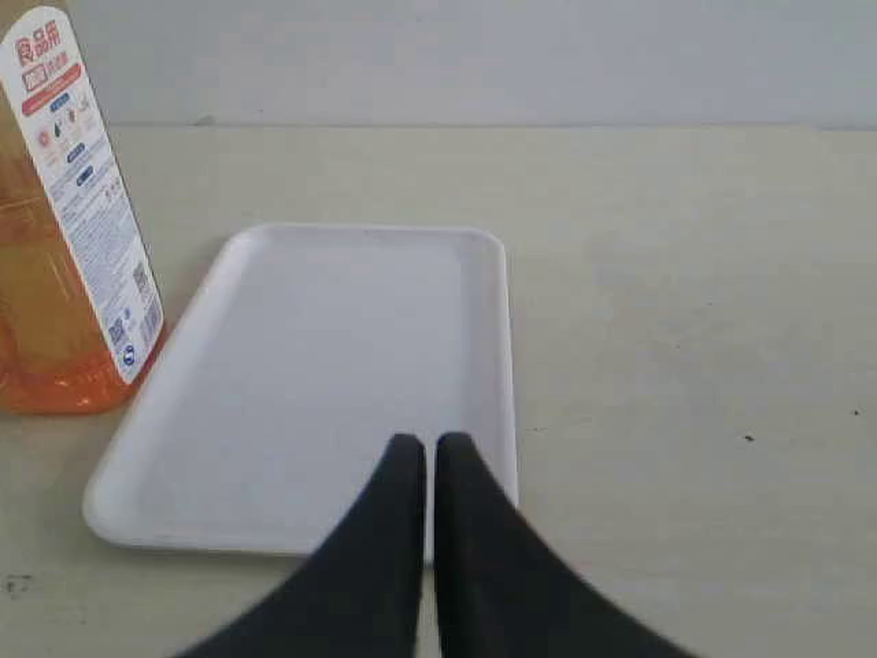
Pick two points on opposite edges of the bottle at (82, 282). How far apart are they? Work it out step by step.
Real span ≈ 17.5 cm
Edge pixels: (82, 56), (82, 413)
Apparent span = 413 − 56 = 357 px
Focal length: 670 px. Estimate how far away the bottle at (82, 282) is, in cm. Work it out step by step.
Distance from the camera = focal length × real span ÷ apparent span = 670 × 17.5 ÷ 357 = 32.8 cm
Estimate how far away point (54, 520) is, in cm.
30.2
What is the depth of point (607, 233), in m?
0.50
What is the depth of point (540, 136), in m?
0.64
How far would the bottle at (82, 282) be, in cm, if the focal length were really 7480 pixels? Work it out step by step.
Distance from the camera = focal length × real span ÷ apparent span = 7480 × 17.5 ÷ 357 = 366.7 cm
